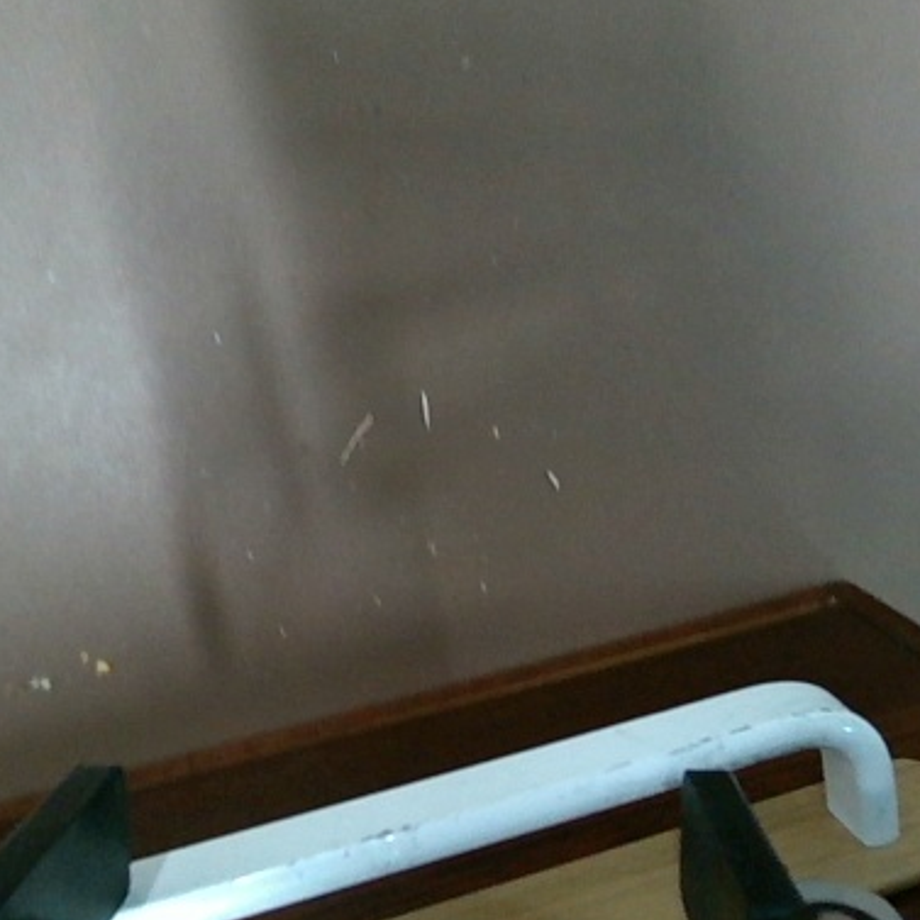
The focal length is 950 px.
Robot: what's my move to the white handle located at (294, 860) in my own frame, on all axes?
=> 1.7 cm to the left, 0.2 cm down, 1.4 cm back.
